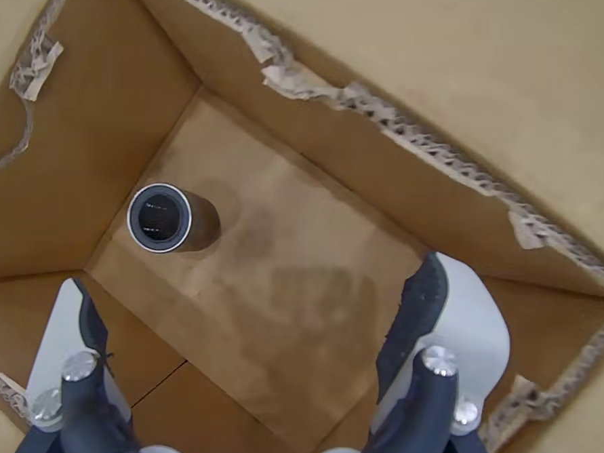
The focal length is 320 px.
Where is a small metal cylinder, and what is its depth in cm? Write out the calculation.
Location: (168, 220)
Endpoints: (170, 184), (175, 251)
Apparent size = √((175 - 170)² + (251 - 184)²) = 67 px
Real size ≈ 4.8 cm
Depth = focal length · real size / apparent size = 320 · 4.8 / 67 = 22.9 cm
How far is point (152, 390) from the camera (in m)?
0.244
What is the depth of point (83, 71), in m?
0.190
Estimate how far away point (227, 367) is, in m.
0.300
